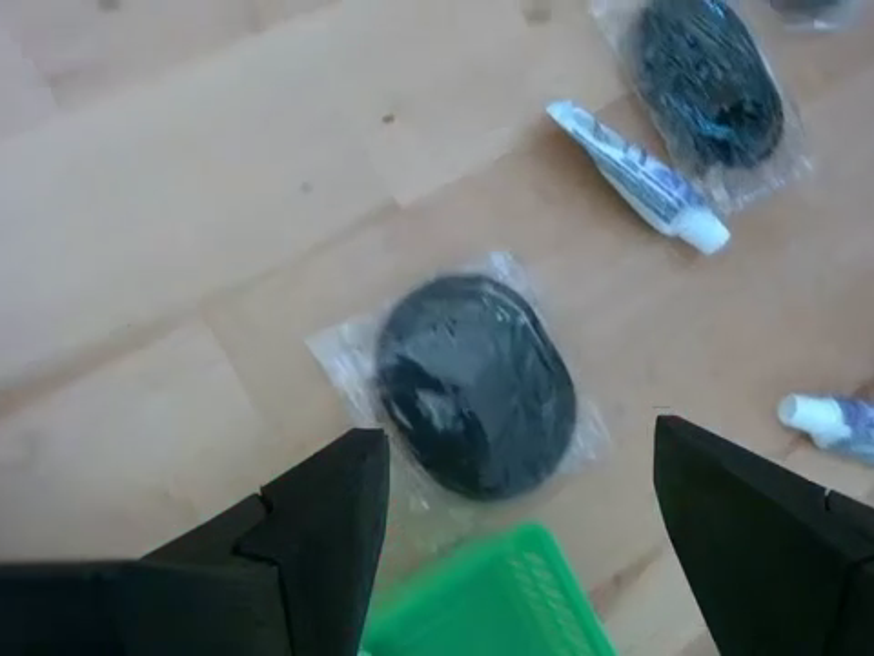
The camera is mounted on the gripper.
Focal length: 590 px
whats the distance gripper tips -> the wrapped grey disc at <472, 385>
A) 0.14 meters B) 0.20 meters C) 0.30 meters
A
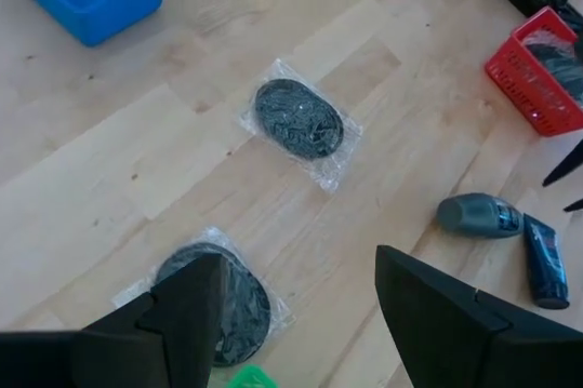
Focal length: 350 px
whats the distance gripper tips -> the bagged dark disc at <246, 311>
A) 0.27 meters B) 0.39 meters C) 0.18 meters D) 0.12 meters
C
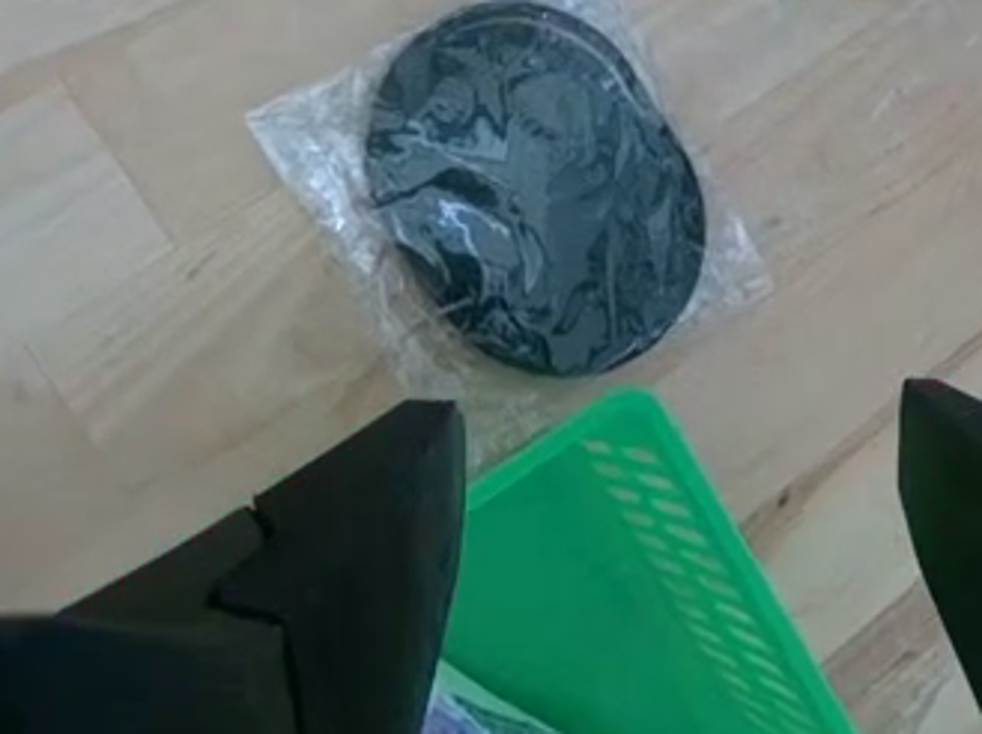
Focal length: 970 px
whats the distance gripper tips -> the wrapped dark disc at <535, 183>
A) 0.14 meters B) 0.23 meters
A
